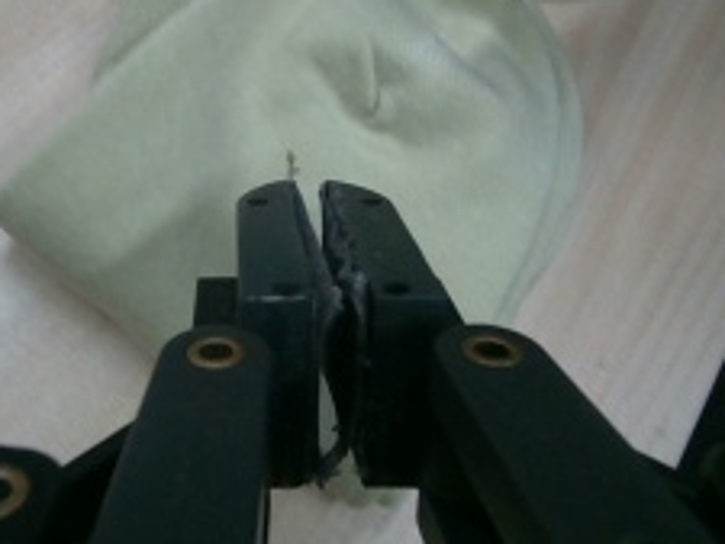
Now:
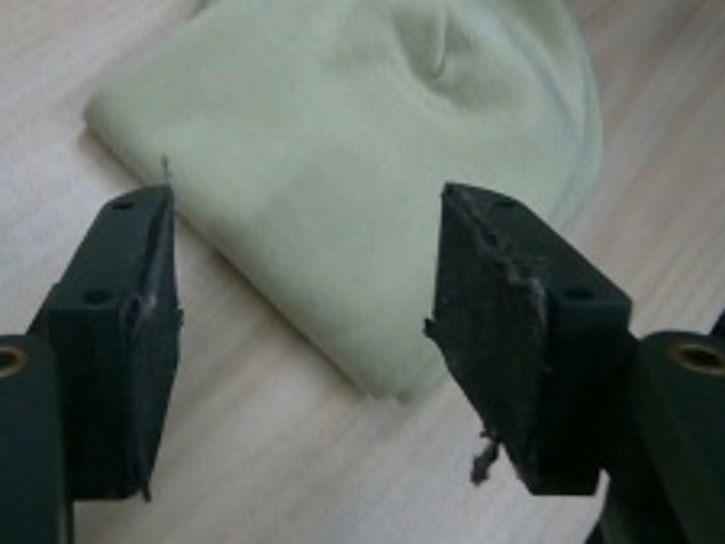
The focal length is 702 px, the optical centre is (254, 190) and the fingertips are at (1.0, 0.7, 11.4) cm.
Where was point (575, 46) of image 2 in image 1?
[531, 36]
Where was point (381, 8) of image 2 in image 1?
[299, 45]
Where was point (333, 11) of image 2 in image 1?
[251, 53]
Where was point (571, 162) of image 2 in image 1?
[546, 177]
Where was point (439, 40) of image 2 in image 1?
[369, 73]
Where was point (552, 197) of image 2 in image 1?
[528, 228]
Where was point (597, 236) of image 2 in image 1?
[590, 244]
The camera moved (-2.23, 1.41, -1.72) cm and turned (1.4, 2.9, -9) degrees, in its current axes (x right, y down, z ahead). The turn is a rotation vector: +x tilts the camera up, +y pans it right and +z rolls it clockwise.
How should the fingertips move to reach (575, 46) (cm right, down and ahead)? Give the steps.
Same point in image 1: (531, 36)
Lens distortion: small
Without the rotation = (531, 36) rotated by (-1.4, -2.9, 9) degrees = (508, 98)
Disparity in x = 508 − 575 = -67 px
Pixels from centre = 508 − 254 = 254 px
Depth = (focal length × move right − pixels from centre × move ahead) / disparity = (702 × (-2.23) − 254 × (-1.72)) / (-67) = (-1565.46 − (-436.88)) / (-67) = -1128.58 / (-67) = 16.8 cm
Right of the camera = (x − centre x) × depth / focal length = (575 − 254) × 16.8 / 702 = 7.7 cm
Down from the camera = (y − centre y) × depth / focal length = (46 − 190) × 16.8 / 702 = -3.4 cm
From the fingertips = (right, down, depth) − fingertips = (7.7, -3.4, 16.8) − (1.0, 0.7, 11.4) = (6.7, -4.1, 5.4) cm
Between the fingers? no
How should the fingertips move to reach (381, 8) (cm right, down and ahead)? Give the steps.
Same point in image 1: (299, 45)
Lens distortion: small
Without the rotation = (299, 45) rotated by (-1.4, -2.9, 9) degrees = (284, 69)
Disparity in x = 284 − 381 = -97 px
Pixels from centre = 284 − 254 = 30 px
Depth = (focal length × move right − pixels from centre × move ahead) / disparity = (702 × (-2.23) − 30 × (-1.72)) / (-97) = (-1565.46 − (-51.6)) / (-97) = -1513.86 / (-97) = 15.6 cm
Right of the camera = (x − centre x) × depth / focal length = (381 − 254) × 15.6 / 702 = 2.8 cm
Down from the camera = (y − centre y) × depth / focal length = (8 − 190) × 15.6 / 702 = -4.0 cm
From the fingertips = (right, down, depth) − fingertips = (2.8, -4.0, 15.6) − (1.0, 0.7, 11.4) = (1.8, -4.7, 4.2) cm
Between the fingers? no
